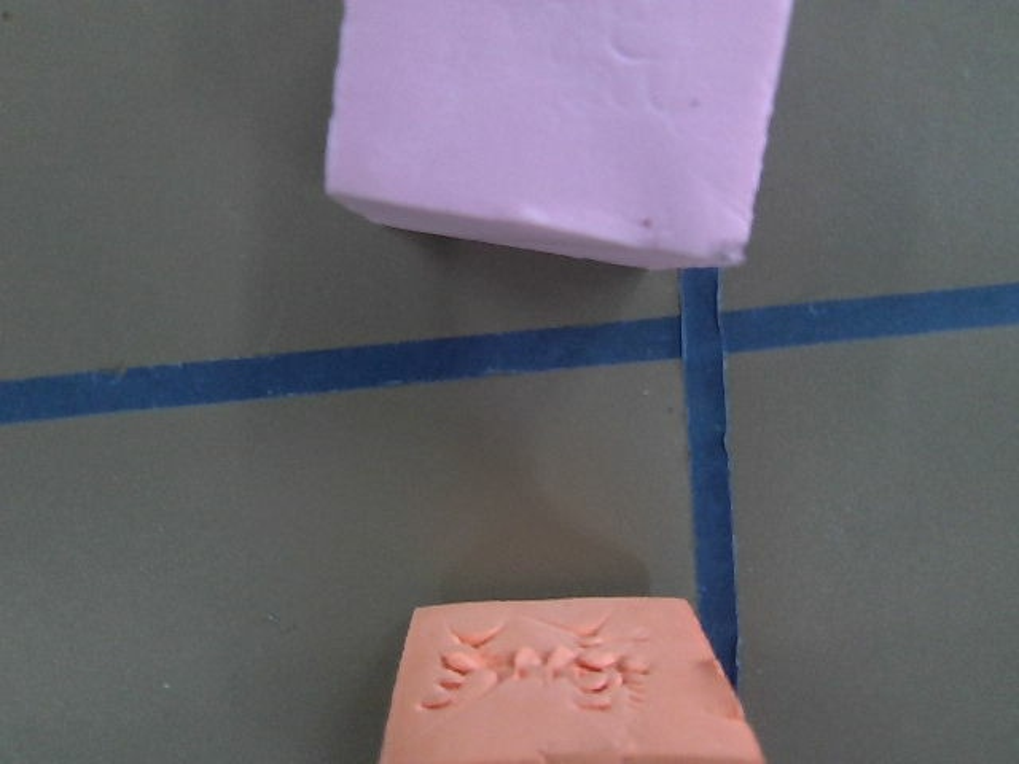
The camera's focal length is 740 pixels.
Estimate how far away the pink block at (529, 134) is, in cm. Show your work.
Real size ≈ 6.2 cm
Edge pixels: (330, 134), (766, 134)
Apparent size = 766 − 330 = 436 px
Depth = focal length × real size / apparent size = 740 × 6.2 / 436 = 10.5 cm
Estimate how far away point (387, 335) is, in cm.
16.6
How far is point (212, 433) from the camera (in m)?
0.17
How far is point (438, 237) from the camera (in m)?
0.16
